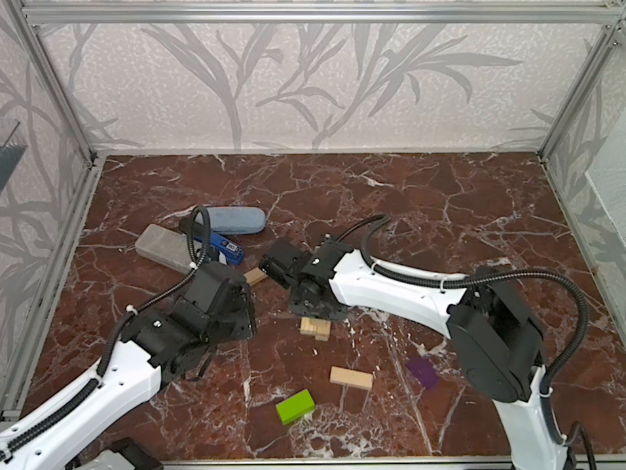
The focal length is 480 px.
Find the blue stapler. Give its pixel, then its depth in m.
(194, 229), 1.039 m
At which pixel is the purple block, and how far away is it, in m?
(428, 375), 0.879 m
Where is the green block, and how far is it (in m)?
(298, 406), 0.826 m
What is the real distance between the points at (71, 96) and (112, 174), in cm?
20.8
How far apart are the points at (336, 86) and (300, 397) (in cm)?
68.4
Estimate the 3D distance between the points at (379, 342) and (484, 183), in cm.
51.2
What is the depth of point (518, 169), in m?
1.211
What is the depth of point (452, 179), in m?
1.192
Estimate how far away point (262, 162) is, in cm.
122.9
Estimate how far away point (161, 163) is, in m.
1.228
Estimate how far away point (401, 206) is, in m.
1.138
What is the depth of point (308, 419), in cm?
83.1
